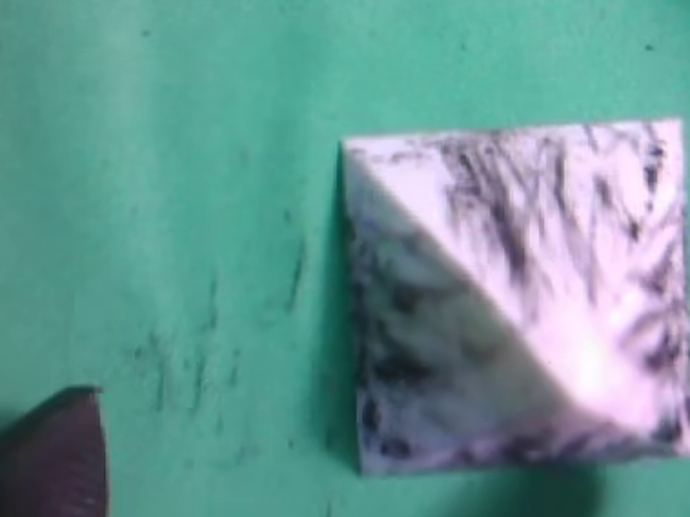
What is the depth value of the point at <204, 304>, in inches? The point at <204, 304> sits about 6.4 inches away.
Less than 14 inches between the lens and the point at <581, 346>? yes
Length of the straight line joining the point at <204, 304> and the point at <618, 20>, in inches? It comes to 3.5 inches.
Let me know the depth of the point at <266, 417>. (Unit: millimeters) 164 millimeters, roughly.
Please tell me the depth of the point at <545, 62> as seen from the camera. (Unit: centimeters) Roughly 15.2 centimeters.
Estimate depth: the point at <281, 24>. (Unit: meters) Close to 0.155 meters.
